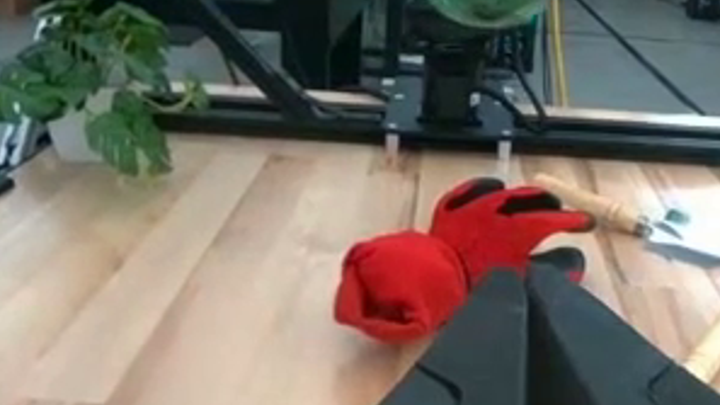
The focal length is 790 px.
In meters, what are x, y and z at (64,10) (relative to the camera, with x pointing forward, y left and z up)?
(0.668, 0.241, 0.159)

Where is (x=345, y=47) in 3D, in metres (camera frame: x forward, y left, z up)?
(1.321, 0.021, 0.262)

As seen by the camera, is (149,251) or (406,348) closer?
(406,348)

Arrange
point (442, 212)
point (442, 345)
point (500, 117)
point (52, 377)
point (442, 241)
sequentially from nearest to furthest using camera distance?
1. point (442, 345)
2. point (52, 377)
3. point (442, 241)
4. point (442, 212)
5. point (500, 117)

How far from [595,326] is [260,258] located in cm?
46.5

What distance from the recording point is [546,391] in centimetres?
8.4

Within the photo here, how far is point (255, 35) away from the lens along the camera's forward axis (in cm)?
126.9

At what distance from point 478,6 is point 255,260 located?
0.729 ft

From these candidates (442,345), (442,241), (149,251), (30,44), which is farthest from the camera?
(30,44)

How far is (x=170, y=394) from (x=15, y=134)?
14.78 inches

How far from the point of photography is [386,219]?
1.967ft

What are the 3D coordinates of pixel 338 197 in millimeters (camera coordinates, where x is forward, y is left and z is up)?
(638, 15, 4)

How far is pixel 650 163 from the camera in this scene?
73.3cm

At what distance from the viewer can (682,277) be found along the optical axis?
51.9cm

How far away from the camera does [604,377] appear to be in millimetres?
71

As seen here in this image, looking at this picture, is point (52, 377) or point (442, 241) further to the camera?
point (442, 241)

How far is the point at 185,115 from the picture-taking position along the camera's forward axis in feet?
2.51

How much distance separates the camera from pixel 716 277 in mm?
519

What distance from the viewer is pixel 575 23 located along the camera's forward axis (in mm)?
5969

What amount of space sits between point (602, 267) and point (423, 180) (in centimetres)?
19.4

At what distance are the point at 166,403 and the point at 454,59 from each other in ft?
1.48

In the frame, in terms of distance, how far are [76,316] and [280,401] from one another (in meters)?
0.14

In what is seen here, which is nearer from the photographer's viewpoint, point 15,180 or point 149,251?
point 149,251
